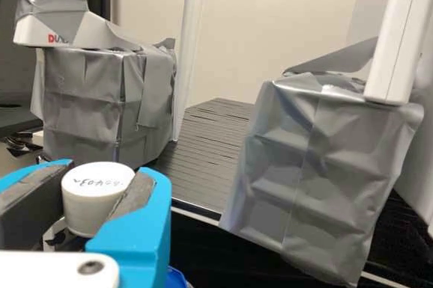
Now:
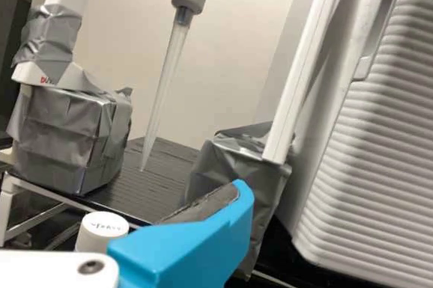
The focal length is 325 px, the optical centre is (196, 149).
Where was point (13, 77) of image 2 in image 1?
[14, 40]
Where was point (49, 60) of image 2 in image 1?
[54, 12]
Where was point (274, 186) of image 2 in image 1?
[391, 143]
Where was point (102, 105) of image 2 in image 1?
[122, 58]
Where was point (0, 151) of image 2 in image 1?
[34, 134]
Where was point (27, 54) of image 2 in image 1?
[24, 7]
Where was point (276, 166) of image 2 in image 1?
[392, 107]
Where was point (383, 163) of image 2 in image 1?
out of view
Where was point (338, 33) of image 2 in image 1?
out of view
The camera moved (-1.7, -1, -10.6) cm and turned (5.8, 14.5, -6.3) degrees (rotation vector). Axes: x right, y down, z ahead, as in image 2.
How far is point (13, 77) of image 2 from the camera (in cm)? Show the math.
Match in image 1: (14, 40)
Lens distortion: small
With the camera's turn undone = (14, 40) rotated by (-5.8, -14.5, 6.3) degrees = (-90, 31)
Shift in x = -90 - 13 = -103 px
Pixels from centre = -90 - 196 = -286 px
Depth = (focal length * move right - pixels from centre * move ahead) / shift = (325 * (-1.7) - (-286) * (-10.6)) / (-103) = (-552.5 - 3031.6) / (-103) = -3584.1 / (-103) = 34.8 cm
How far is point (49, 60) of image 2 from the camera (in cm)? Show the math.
Match in image 1: (54, 12)
Lens distortion: small
With the camera's turn undone = (54, 12) rotated by (-5.8, -14.5, 6.3) degrees = (-32, 11)
Shift in x = -32 - 49 = -81 px
Pixels from centre = -32 - 196 = -228 px
Depth = (focal length * move right - pixels from centre * move ahead) / shift = (325 * (-1.7) - (-228) * (-10.6)) / (-81) = (-552.5 - 2416.8) / (-81) = -2969.3 / (-81) = 36.7 cm
